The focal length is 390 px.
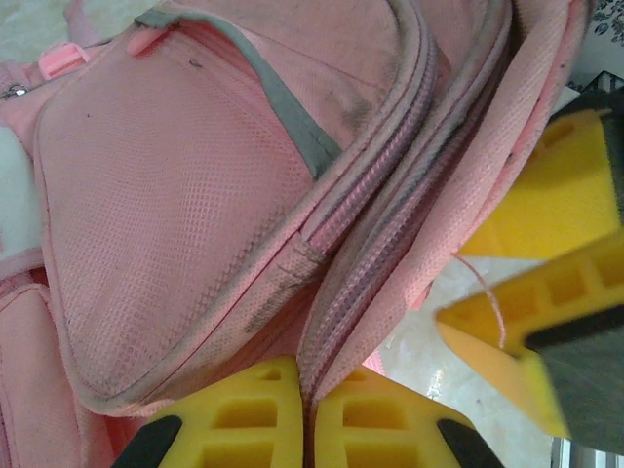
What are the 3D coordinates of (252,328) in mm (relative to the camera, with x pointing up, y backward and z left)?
(-21, -89, 12)

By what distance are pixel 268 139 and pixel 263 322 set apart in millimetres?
53

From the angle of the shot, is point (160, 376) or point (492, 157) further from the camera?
point (160, 376)

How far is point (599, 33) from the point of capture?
0.499m

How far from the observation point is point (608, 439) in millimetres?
89

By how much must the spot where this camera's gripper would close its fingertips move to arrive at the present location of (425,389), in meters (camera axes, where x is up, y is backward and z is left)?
(-0.077, -0.184, -0.087)

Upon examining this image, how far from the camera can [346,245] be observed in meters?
0.079

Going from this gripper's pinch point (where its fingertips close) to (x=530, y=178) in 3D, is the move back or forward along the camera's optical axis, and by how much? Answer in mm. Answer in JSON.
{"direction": "forward", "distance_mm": 35}

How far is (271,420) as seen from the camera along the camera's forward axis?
0.235 ft

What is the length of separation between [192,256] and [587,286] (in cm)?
9.5

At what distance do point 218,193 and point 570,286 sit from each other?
0.091 m

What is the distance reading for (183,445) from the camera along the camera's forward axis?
0.186 feet

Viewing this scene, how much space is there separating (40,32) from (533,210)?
0.434 meters

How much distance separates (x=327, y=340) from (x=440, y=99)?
0.054 metres

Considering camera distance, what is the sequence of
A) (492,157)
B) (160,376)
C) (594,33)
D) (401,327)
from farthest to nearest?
(594,33), (401,327), (160,376), (492,157)

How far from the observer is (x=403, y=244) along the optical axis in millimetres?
73

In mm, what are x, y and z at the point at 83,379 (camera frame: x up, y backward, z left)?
(-40, -108, 63)

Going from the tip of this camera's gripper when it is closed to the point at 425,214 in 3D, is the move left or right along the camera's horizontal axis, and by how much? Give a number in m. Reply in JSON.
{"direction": "right", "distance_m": 0.022}

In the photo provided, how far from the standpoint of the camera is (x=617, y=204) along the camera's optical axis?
12.5 centimetres

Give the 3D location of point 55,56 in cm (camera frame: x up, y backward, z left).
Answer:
(12.8, -26.8, 17.7)

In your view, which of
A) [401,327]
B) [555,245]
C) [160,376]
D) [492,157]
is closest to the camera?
[492,157]

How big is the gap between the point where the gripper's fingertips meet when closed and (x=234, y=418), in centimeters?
2.6

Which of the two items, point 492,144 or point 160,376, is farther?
point 160,376

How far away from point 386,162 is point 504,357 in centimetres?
5.4

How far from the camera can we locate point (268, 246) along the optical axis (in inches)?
3.27

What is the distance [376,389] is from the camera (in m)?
0.074
